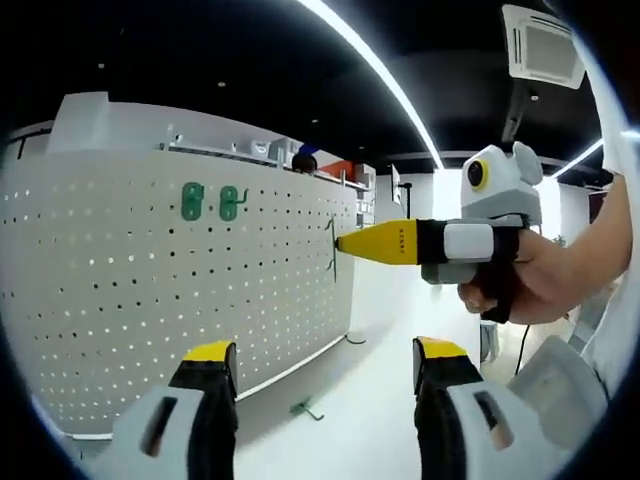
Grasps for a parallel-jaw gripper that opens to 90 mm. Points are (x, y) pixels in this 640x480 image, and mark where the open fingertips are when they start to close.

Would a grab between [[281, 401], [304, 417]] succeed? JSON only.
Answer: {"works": false, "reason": "slips"}

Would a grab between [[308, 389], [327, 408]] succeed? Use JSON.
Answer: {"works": false, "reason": "misses"}

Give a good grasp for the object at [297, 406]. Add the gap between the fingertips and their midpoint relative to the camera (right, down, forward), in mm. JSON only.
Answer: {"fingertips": [[289, 397], [310, 414]], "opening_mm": 52, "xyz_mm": [-38, 263, 270]}

